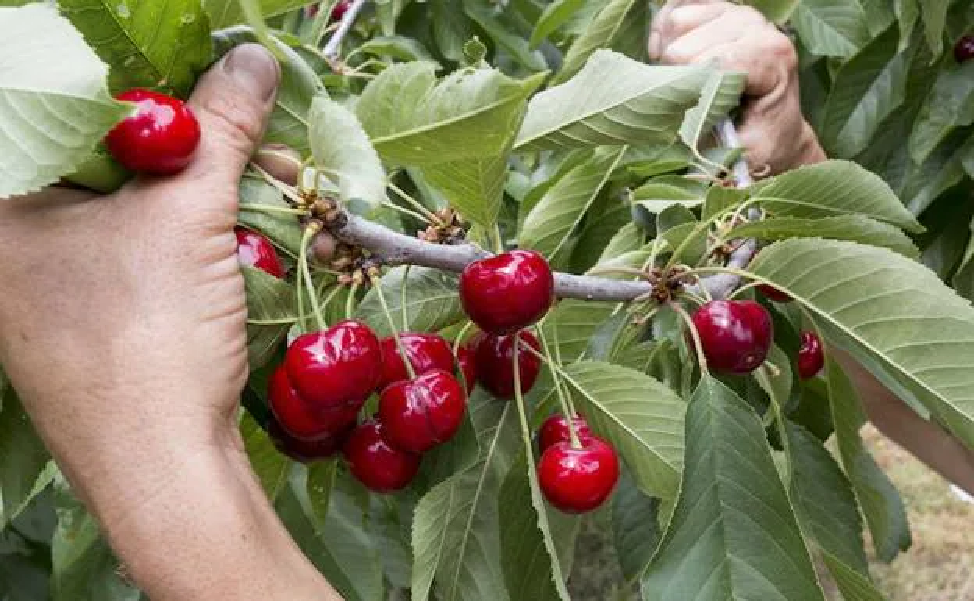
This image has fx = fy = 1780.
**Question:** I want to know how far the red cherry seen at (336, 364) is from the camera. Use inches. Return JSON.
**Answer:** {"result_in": 17.7}

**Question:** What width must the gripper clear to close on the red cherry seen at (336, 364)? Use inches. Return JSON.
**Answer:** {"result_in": 1.0}

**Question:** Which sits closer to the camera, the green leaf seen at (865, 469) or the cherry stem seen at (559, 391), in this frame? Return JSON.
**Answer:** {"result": "cherry stem"}

